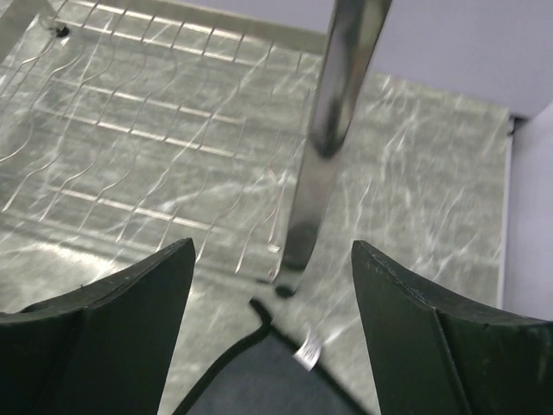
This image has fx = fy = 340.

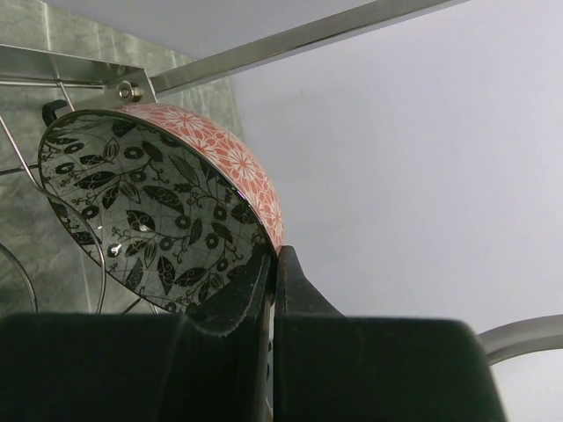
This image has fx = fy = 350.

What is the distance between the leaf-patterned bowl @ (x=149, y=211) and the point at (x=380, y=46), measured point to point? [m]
0.462 m
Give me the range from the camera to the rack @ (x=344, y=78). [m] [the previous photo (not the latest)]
0.142 m
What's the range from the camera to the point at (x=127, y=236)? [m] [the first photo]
0.361 m
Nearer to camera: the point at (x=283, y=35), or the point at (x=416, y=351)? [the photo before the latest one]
the point at (x=416, y=351)
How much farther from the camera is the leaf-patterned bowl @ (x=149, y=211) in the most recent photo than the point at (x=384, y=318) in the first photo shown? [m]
0.081 m
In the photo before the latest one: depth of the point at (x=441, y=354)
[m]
0.063 m
